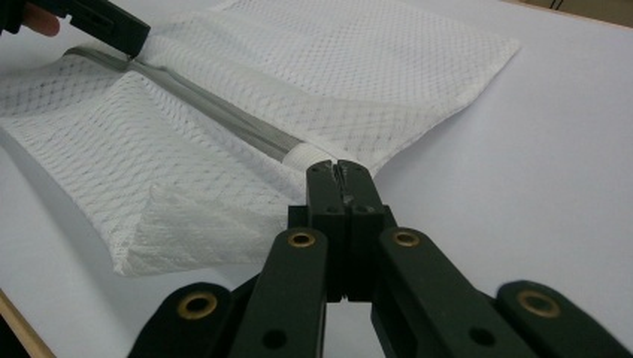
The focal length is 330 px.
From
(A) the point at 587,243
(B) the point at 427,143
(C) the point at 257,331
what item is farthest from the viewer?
(B) the point at 427,143

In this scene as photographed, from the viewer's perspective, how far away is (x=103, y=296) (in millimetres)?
153

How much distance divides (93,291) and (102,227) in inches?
1.28

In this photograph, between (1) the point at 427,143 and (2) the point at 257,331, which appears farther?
(1) the point at 427,143

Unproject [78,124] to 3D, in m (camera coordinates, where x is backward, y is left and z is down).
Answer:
(-0.232, 0.171, -0.039)

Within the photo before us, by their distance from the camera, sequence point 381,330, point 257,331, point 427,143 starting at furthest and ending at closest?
point 427,143 > point 381,330 > point 257,331

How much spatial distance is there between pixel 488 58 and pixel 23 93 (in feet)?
1.273

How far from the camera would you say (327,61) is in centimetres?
28.4

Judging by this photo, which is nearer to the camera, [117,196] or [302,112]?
[117,196]

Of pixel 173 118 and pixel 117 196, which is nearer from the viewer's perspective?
pixel 117 196

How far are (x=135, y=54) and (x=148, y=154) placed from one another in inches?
2.98

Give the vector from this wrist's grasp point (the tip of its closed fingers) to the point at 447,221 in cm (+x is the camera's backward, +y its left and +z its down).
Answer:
(-6.5, -6.3, 1.7)

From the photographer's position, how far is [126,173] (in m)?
0.193

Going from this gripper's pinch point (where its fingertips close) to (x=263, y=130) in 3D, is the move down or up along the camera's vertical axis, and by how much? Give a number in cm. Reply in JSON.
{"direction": "up", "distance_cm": 3.8}

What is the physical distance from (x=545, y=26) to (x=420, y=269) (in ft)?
1.250

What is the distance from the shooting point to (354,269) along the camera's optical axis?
0.268ft

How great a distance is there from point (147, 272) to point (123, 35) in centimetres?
16.4

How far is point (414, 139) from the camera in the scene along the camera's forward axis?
21.4 centimetres

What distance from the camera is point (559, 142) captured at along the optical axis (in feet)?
0.710

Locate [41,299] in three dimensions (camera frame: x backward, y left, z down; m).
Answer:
(-0.153, 0.130, 0.057)

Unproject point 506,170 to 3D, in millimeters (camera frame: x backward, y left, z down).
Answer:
(-200, -118, -5)

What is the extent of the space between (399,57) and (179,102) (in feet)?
0.621

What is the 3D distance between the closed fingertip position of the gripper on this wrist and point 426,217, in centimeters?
8.6

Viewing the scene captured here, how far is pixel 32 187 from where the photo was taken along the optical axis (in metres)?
0.199

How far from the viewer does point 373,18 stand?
1.114ft

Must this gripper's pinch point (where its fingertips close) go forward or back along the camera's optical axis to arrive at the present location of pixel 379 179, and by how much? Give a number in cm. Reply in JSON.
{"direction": "forward", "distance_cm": 8.4}

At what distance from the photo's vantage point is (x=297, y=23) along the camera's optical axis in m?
0.337
